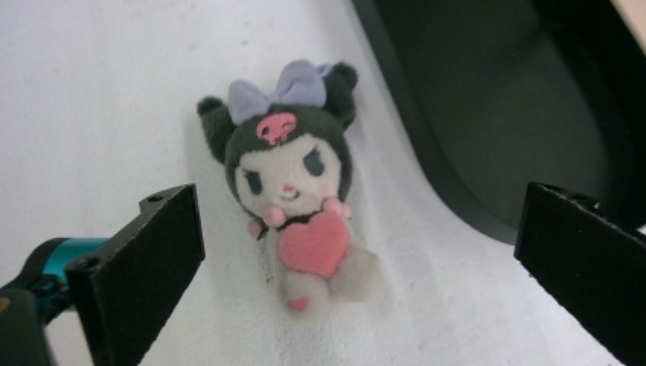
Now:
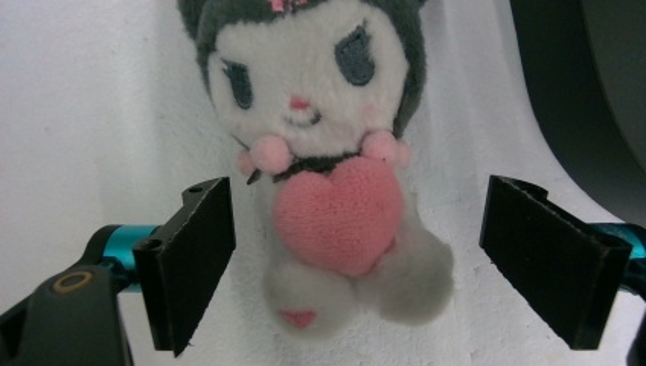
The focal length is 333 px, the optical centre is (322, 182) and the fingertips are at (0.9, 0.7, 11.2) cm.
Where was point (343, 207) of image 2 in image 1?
[316, 236]
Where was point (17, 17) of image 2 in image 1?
[93, 155]
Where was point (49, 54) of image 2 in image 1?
[113, 175]
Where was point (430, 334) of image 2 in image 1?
[388, 336]
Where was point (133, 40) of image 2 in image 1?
[170, 162]
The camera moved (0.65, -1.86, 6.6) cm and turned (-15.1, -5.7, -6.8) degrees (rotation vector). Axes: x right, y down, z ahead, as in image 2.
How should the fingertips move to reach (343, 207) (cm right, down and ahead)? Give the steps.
In image 1: (316, 236)
Lens distortion: small
Without the rotation = (316, 236) rotated by (15.1, 5.7, 6.8) degrees = (348, 149)
Parallax in y = 149 - 207 = -58 px
Pixels from centre = 149 - 182 = -33 px
Depth = (focal length * move down - pixels from centre * move ahead) / parallax = (333 * (-1.86) - (-33) * 6.6) / (-58) = (-619.38 - (-217.8)) / (-58) = -401.58 / (-58) = 6.9 cm
Right of the camera = (x - centre x) * depth / focal length = (343 - 322) * 6.9 / 333 = 0.4 cm
Down from the camera = (y - centre y) * depth / focal length = (207 - 182) * 6.9 / 333 = 0.5 cm
Offset = (right, down, depth) - fingertips = (0.4, 0.5, 6.9) - (0.9, 0.7, 11.2) = (-0.5, -0.2, -4.3) cm
Between the fingers? maybe
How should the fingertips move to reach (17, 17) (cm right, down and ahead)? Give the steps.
In image 1: (93, 155)
Lens distortion: small
Without the rotation = (93, 155) rotated by (15.1, 5.7, 6.8) degrees = (136, 41)
Parallax in x = 136 - 17 = 119 px
Pixels from centre = 136 - 322 = -186 px
Depth = (focal length * move right - pixels from centre * move ahead) / parallax = (333 * 0.65 - (-186) * 6.6) / 119 = (216.45 - (-1227.6)) / 119 = 1444.05 / 119 = 12.1 cm
Right of the camera = (x - centre x) * depth / focal length = (17 - 322) * 12.1 / 333 = -11.1 cm
Down from the camera = (y - centre y) * depth / focal length = (17 - 182) * 12.1 / 333 = -6.0 cm
Offset = (right, down, depth) - fingertips = (-11.1, -6.0, 12.1) - (0.9, 0.7, 11.2) = (-12.0, -6.7, 0.9) cm
Between the fingers? no
